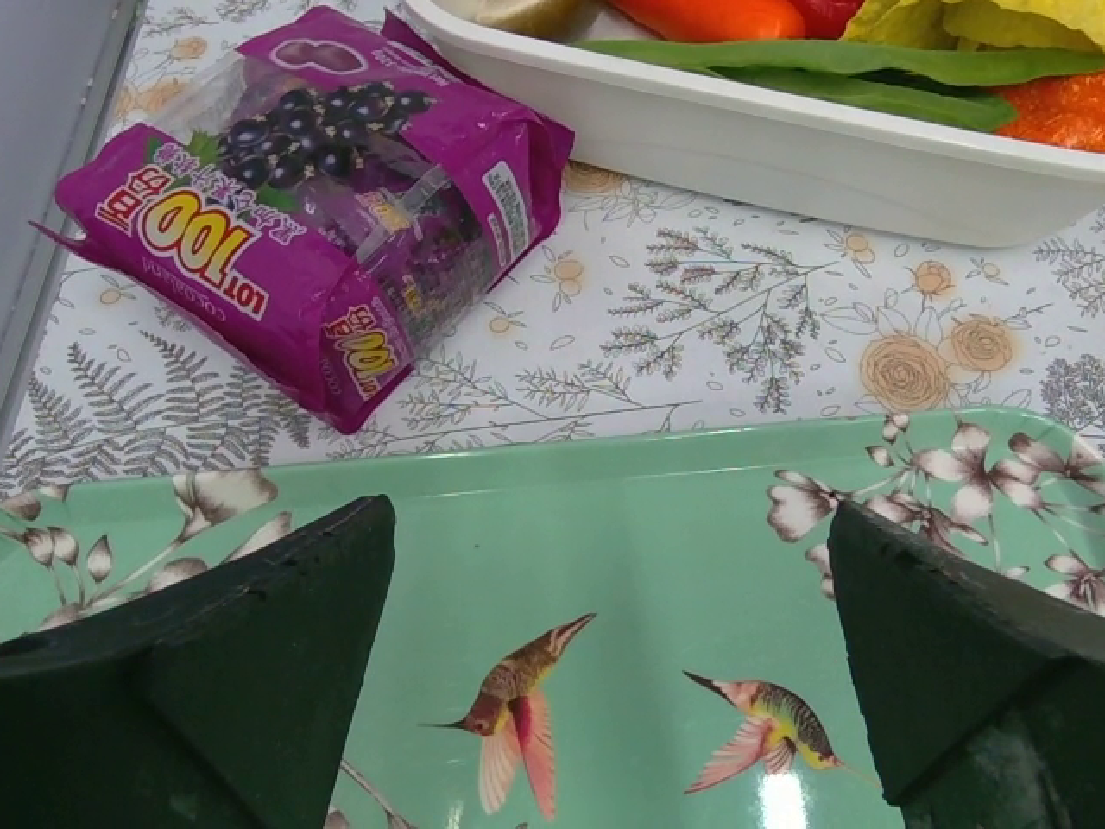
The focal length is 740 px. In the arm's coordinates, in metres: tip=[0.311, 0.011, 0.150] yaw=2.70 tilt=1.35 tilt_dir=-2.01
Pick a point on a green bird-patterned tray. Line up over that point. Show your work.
Green bird-patterned tray: pixel (610, 591)
Going straight down, the gripper lands at: (603, 643)
Error right in the image ≈ 0.002 m
Error up in the image ≈ 0.019 m
Image right, in the arm's axes = (cos(yaw), sin(yaw)) = (cos(2.70), sin(2.70)) = (-0.904, 0.427)
Image up, in the arm's axes = (-sin(yaw), cos(yaw)) = (-0.427, -0.904)
Move = error right · image right + error up · image up = 0.002 · (-0.904, 0.427) + 0.019 · (-0.427, -0.904) = (-0.010, -0.016) m
Target = tip + move = (0.311, 0.011) + (-0.010, -0.016) = (0.301, -0.005) m
Distance to move = √((-0.010)² + (-0.016)²) = 0.019 m
Lined up before the move (within 0.02 m)? 0.019 < 0.02, so yes
